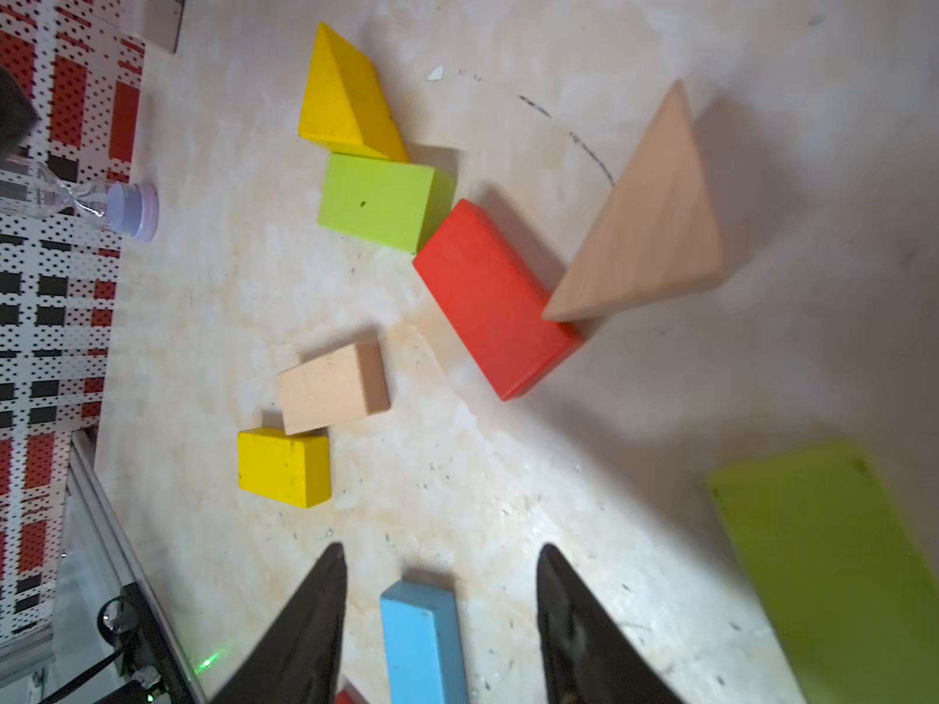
Q: The blue block at 422,640 — depth in cm? Round it. Reply in plain English.
A: Depth: 15 centimeters.
Q: Vertical misalignment, gripper frame, to the blue block at 422,640: how much and which way in cm? Round it. Reply in plain English.
A: Target offset 7 centimeters down.
